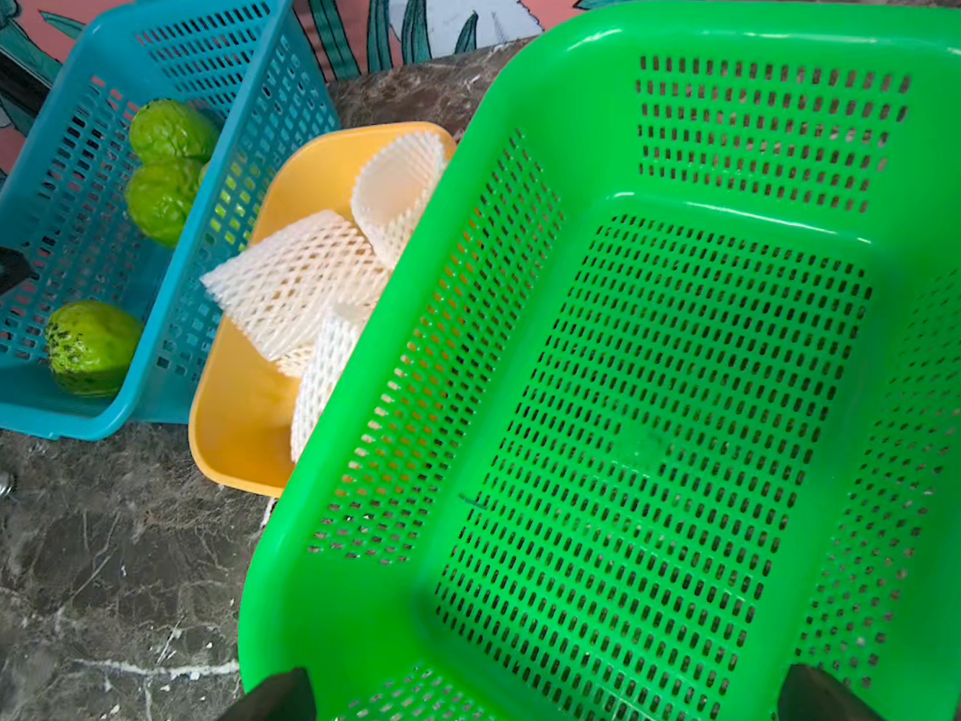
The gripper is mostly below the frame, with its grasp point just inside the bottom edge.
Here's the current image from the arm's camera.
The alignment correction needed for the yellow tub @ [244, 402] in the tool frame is 214 millimeters to the left and 57 millimeters down.
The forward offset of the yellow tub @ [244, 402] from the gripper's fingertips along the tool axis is 255 millimeters.
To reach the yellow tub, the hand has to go left.
